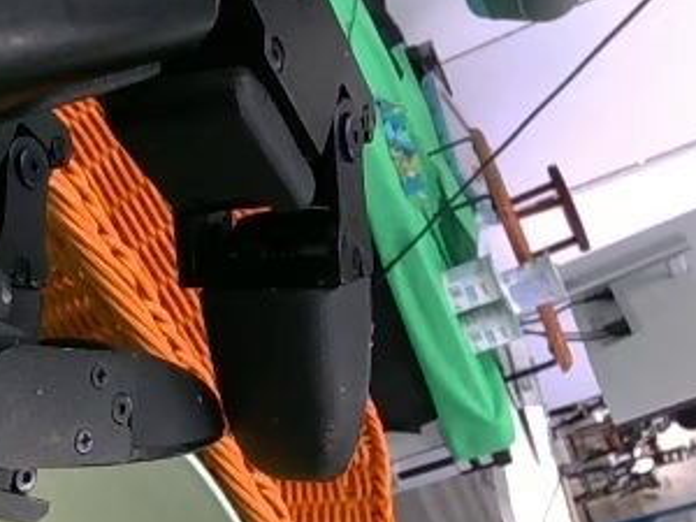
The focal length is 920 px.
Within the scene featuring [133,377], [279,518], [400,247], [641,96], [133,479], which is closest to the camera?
[133,377]

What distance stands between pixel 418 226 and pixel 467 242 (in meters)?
0.344

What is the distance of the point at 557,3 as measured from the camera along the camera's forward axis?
1.527m

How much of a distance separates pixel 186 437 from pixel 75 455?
0.029 metres

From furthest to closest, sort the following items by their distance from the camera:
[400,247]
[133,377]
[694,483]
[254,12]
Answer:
[694,483]
[400,247]
[133,377]
[254,12]

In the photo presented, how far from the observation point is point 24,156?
14.6 centimetres

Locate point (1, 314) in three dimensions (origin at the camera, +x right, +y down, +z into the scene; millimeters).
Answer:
(-50, 8, 126)

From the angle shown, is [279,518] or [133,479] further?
[279,518]

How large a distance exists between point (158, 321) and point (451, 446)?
0.821 meters

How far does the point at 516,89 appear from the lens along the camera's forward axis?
6.906 ft

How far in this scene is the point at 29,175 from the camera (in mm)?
146

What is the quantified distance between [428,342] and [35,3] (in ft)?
3.105

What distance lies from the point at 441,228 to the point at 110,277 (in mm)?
947

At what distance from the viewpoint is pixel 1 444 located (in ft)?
0.403

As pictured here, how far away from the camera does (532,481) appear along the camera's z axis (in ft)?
4.581

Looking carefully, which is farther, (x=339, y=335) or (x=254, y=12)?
(x=339, y=335)

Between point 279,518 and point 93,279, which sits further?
point 279,518

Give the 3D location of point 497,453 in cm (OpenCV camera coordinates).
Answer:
(17.3, 22.8, 108.8)

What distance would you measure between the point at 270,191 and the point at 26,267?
0.042 meters

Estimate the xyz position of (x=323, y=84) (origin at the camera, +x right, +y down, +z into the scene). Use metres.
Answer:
(-0.004, -0.028, 0.147)

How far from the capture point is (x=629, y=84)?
6.693 feet

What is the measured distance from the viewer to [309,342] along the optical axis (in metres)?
0.159

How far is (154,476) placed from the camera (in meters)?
0.255
